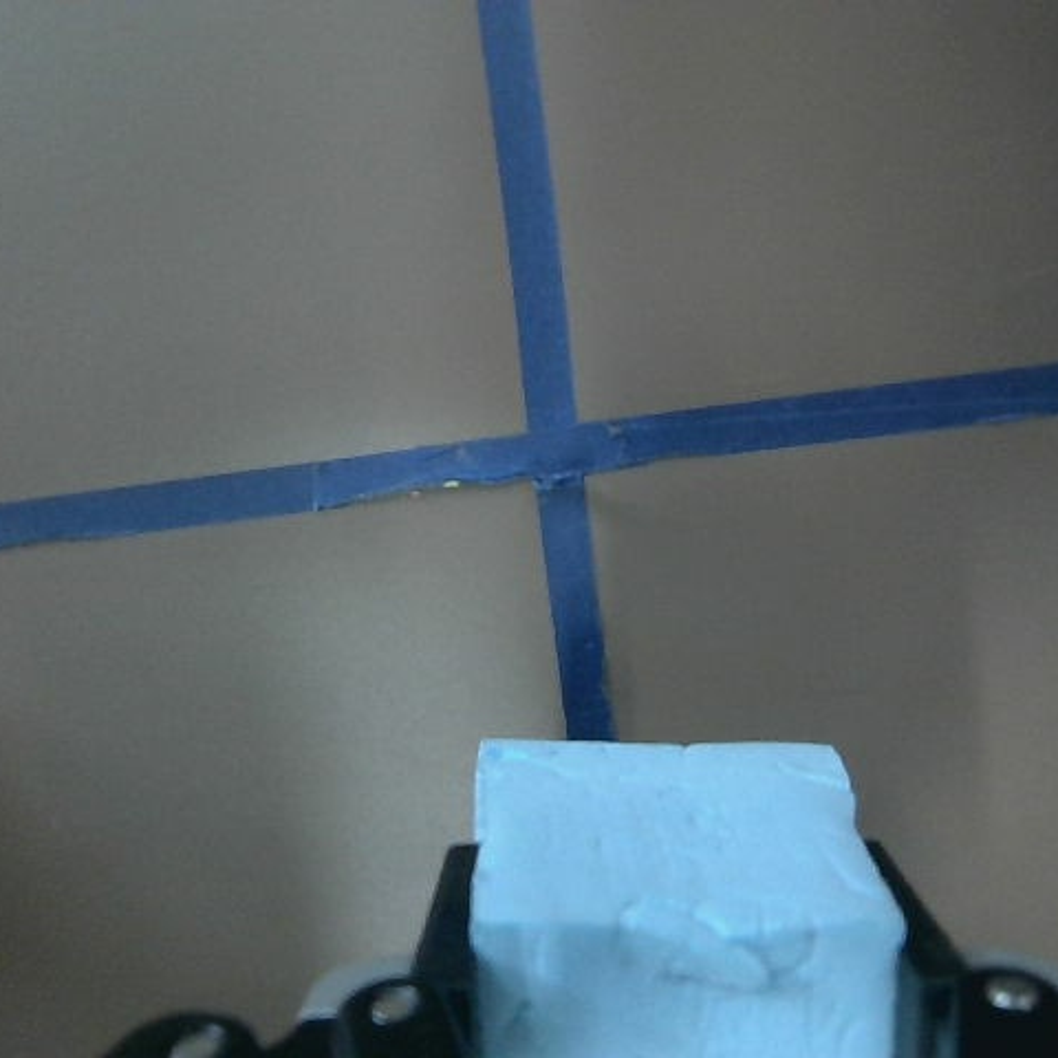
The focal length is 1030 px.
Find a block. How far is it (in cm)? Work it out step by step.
Location: (684, 902)
Opposite edges: (472, 899), (891, 899)
Size in pixels = 891 − 472 = 419 px
Physical size ≈ 5.1 cm
Distance = focal length × physical size ÷ size in pixels = 1030 × 5.1 ÷ 419 = 12.5 cm
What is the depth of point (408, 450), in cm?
20.5
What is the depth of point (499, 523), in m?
0.206
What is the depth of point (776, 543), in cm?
20.3
